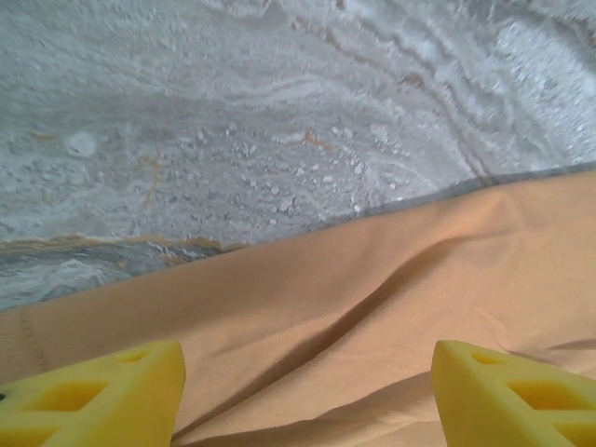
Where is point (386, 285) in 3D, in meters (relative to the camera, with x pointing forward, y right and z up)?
(0.162, 0.037, -0.027)

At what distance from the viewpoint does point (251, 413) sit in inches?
5.64

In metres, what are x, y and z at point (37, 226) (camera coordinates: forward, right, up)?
(0.133, -0.098, -0.001)

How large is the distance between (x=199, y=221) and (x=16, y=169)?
2.69 inches

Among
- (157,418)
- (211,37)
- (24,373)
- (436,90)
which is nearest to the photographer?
(157,418)

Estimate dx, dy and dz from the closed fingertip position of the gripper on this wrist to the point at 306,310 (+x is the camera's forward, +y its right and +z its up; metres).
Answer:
(0.057, 0.000, 0.000)

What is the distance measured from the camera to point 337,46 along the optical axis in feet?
0.554

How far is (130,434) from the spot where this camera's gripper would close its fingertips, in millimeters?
42

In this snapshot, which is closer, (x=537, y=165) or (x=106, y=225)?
(x=106, y=225)

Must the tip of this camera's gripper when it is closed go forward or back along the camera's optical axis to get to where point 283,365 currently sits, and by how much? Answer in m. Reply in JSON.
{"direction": "forward", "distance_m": 0.055}

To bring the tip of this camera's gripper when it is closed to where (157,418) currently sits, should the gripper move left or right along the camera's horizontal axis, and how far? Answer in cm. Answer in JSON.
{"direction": "left", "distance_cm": 3.3}

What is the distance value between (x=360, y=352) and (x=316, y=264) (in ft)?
0.142

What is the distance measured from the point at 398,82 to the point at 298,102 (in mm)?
52

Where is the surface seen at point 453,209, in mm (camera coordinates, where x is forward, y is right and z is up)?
(176, 72, 7)

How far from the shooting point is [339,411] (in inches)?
6.08

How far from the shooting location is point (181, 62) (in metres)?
0.151

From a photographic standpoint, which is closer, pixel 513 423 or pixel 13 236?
pixel 513 423

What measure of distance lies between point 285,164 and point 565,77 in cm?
17.0

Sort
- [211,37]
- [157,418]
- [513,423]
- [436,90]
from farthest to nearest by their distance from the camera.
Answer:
[436,90] → [211,37] → [157,418] → [513,423]

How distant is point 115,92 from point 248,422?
0.140m

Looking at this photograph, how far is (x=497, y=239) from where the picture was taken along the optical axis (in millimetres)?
179

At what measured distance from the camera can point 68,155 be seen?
0.451 ft

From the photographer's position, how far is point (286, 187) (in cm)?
15.7

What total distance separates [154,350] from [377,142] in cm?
13.0

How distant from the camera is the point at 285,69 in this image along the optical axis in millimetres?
162

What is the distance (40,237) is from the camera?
0.133 metres
